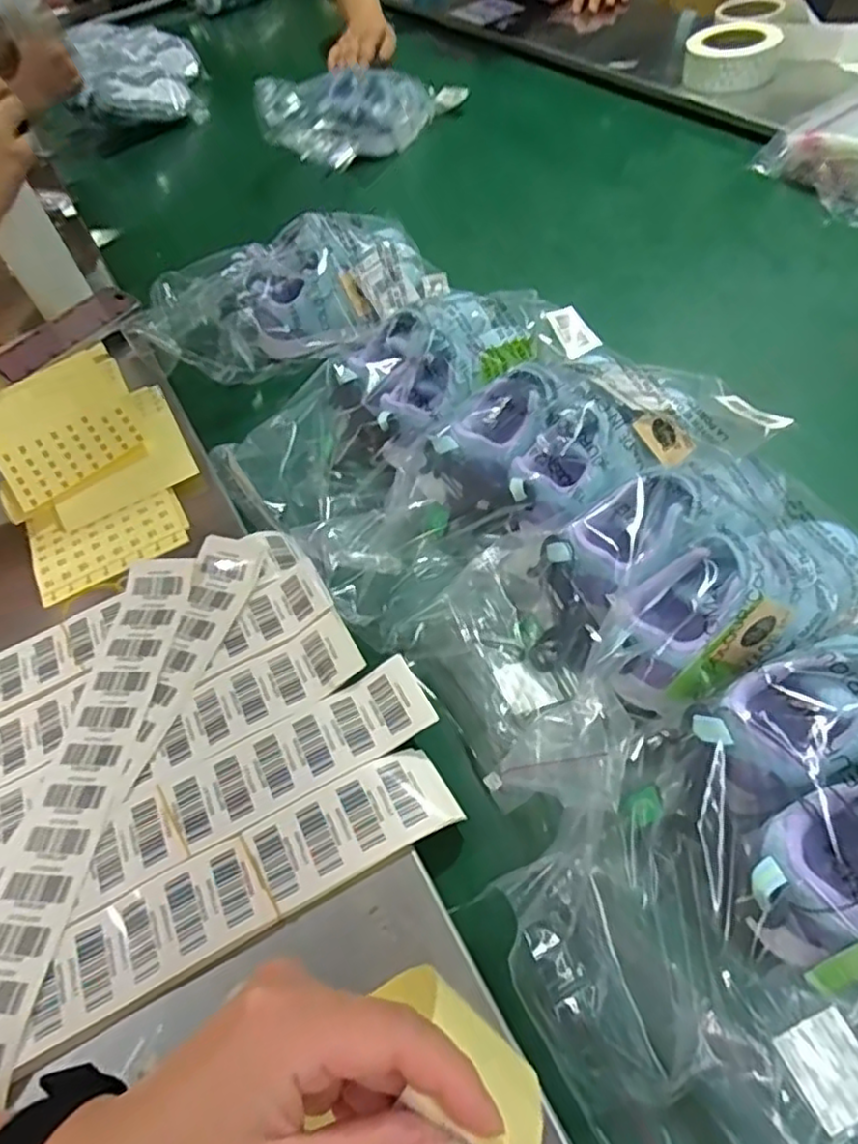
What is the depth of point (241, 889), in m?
0.350
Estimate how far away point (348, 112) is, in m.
0.919
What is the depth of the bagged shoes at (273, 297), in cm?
70.8
